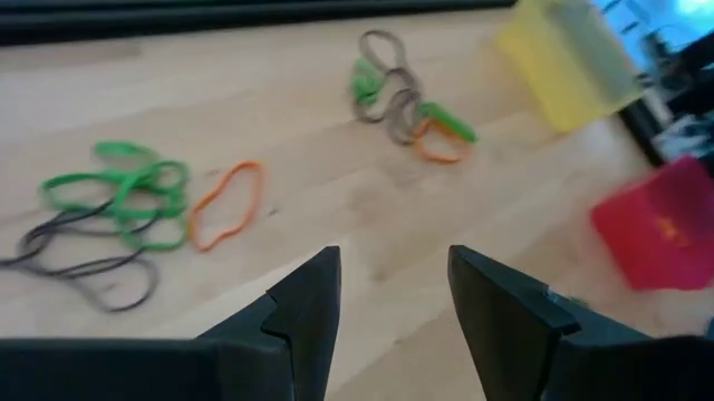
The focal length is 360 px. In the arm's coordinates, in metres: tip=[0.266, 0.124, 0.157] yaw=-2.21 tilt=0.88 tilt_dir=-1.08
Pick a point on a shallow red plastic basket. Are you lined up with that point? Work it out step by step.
Shallow red plastic basket: at (653, 221)
Spot straight below the gripper: (264, 321)
Offset right in the picture ~ 0.390 m
Offset up in the picture ~ 0.116 m
Picture right, in the arm's axes = (cos(yaw), sin(yaw)) = (cos(-2.21), sin(-2.21)) = (-0.597, -0.803)
Picture up, in the arm's axes = (-sin(yaw), cos(yaw)) = (0.803, -0.597)
Move = offset right * picture right + offset up * picture up = 0.390 * (-0.597, -0.803) + 0.116 * (0.803, -0.597) = (-0.140, -0.382) m
Target = tip + move = (0.266, 0.124) + (-0.140, -0.382) = (0.126, -0.258) m
Distance to move = sqrt((-0.140)**2 + (-0.382)**2) = 0.407 m
Lined up (within 0.02 m)? 0.407 >= 0.02, so no
